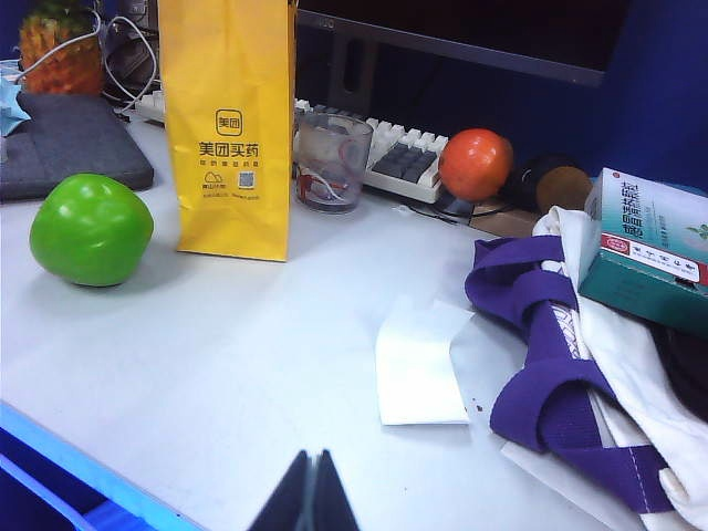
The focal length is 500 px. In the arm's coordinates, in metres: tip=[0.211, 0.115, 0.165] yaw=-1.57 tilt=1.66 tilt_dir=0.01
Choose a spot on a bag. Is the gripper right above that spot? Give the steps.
Bag: pixel (227, 52)
Where the gripper would land: below the picture
Gap right in the picture ≈ -0.098 m
Gap up in the picture ≈ 0.320 m
Picture right, in the arm's axes = (cos(yaw), sin(yaw)) = (cos(-1.57), sin(-1.57)) = (0.001, -1.000)
Picture up, in the arm's axes = (-sin(yaw), cos(yaw)) = (1.000, 0.001)
Move = gap right × picture right + gap up × picture up = -0.098 × (0.001, -1.000) + 0.320 × (1.000, 0.001) = (0.320, 0.098) m
New position = tip + move = (0.211, 0.115) + (0.320, 0.098) = (0.531, 0.213) m
Distance to move = √(0.320² + 0.098²) = 0.335 m
Lined up (within 0.02 m)? 0.335 ≥ 0.02, so no
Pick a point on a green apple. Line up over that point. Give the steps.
Green apple: pixel (92, 227)
Where the gripper would land: below the picture
Gap right in the picture ≈ -0.168 m
Gap up in the picture ≈ 0.248 m
Picture right, in the arm's axes = (cos(yaw), sin(yaw)) = (cos(-1.57), sin(-1.57)) = (0.001, -1.000)
Picture up, in the arm's axes = (-sin(yaw), cos(yaw)) = (1.000, 0.001)
Move = gap right × picture right + gap up × picture up = -0.168 × (0.001, -1.000) + 0.248 × (1.000, 0.001) = (0.248, 0.168) m
New position = tip + move = (0.211, 0.115) + (0.248, 0.168) = (0.459, 0.283) m
Distance to move = √(0.248² + 0.168²) = 0.300 m
Already lined up (within 0.02 m)? 0.300 ≥ 0.02, so no
